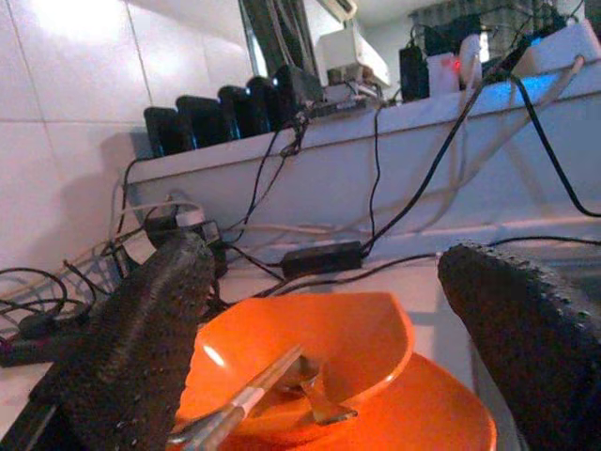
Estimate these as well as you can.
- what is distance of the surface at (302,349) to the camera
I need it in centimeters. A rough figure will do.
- approximately 34 cm
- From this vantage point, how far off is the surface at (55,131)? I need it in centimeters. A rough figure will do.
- approximately 66 cm
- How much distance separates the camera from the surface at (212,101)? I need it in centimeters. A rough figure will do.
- approximately 75 cm
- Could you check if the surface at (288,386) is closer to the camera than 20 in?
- yes
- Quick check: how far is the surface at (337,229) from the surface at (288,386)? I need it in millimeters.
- approximately 354 mm
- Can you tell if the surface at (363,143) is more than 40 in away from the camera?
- no
